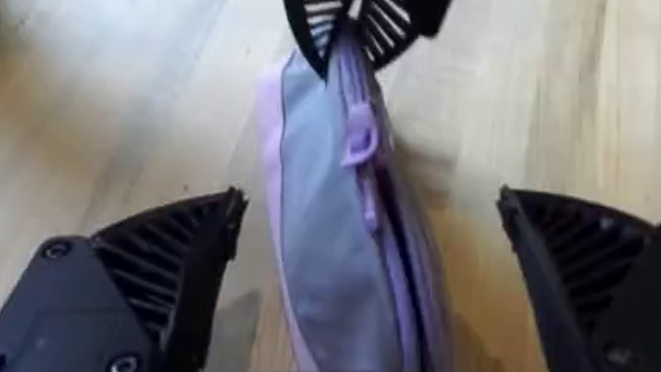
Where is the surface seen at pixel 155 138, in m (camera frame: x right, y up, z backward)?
(-0.107, 0.029, -0.355)

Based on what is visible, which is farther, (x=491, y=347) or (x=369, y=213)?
(x=491, y=347)

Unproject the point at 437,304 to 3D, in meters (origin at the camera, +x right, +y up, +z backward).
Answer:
(0.043, -0.047, -0.226)

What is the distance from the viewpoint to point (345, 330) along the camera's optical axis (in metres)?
0.248

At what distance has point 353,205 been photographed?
239mm

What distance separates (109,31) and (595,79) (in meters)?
0.343

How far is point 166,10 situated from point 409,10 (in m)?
0.204

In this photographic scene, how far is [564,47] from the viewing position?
415 mm

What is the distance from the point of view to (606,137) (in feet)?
1.268

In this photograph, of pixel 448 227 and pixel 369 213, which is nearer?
pixel 369 213

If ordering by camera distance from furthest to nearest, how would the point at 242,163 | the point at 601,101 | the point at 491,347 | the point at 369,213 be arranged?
the point at 601,101, the point at 242,163, the point at 491,347, the point at 369,213

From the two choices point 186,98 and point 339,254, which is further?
point 186,98

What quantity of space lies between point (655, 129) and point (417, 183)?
0.186 m

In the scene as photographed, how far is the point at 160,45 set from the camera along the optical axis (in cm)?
38.1

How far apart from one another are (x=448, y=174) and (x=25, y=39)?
284 millimetres

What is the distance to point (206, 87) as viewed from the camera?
1.219ft

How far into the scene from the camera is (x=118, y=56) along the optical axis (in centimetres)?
37.4

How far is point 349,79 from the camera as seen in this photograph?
257mm

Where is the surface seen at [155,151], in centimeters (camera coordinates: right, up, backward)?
(-10.6, 2.1, -35.2)

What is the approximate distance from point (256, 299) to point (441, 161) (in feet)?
0.479

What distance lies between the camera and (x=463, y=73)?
0.396 meters

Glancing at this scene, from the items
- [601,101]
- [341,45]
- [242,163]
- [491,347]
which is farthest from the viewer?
[601,101]

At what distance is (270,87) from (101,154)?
0.354ft
